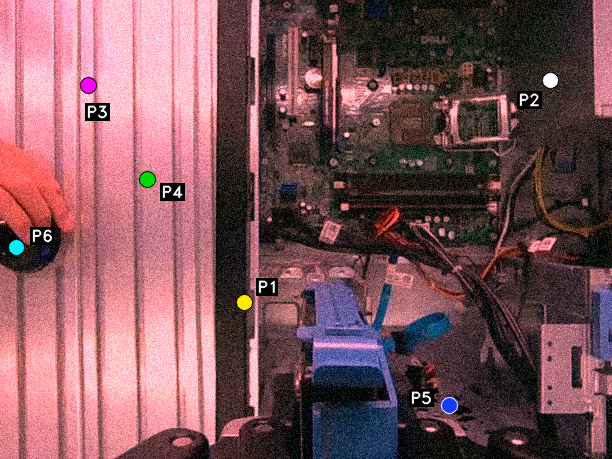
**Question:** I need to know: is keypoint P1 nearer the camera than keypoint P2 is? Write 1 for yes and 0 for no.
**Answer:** 1

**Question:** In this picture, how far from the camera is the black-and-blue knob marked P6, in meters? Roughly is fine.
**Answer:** Estimated at 0.43 m.

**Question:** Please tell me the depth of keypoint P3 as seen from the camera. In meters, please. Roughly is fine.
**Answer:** I'd estimate 0.47 m.

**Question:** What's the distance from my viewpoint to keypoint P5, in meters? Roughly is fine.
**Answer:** It's about 0.45 m away.

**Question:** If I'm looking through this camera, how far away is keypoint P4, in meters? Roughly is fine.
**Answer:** Keypoint P4 sits about 0.48 m away.

